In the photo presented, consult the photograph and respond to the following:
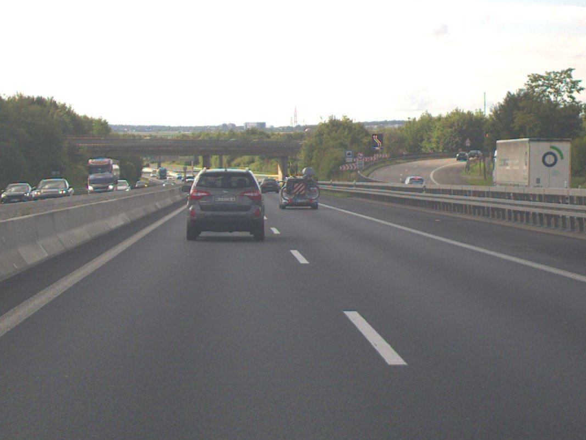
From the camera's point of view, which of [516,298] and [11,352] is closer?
[11,352]

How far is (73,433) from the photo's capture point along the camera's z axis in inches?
439

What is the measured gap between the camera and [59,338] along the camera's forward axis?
57.2ft

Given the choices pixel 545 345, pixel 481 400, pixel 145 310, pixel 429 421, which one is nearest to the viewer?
pixel 429 421

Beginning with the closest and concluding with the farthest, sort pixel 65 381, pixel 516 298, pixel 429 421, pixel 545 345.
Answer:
pixel 429 421, pixel 65 381, pixel 545 345, pixel 516 298

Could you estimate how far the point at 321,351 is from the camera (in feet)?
54.1

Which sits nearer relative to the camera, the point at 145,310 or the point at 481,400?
the point at 481,400

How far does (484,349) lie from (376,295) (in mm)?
7474

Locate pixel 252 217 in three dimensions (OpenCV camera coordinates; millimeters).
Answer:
(-926, -53, 42743)

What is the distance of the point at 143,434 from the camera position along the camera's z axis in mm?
11022

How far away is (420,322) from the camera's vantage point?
19.4 m

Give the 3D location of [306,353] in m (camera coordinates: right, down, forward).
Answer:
(0.11, 1.13, 16.03)

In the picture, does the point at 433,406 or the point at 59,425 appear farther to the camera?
the point at 433,406

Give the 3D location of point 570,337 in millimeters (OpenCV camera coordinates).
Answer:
(2625, 1106, 17880)

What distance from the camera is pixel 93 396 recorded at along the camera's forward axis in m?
13.1

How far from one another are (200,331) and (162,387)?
490 centimetres

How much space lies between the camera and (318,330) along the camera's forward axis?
1861 centimetres

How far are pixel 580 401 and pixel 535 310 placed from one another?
8.54 meters

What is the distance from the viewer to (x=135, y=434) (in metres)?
11.2

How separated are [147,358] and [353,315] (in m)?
5.00

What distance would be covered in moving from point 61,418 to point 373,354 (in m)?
4.94

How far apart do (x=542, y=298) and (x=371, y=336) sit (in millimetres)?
6091

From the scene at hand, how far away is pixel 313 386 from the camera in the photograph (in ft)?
44.9
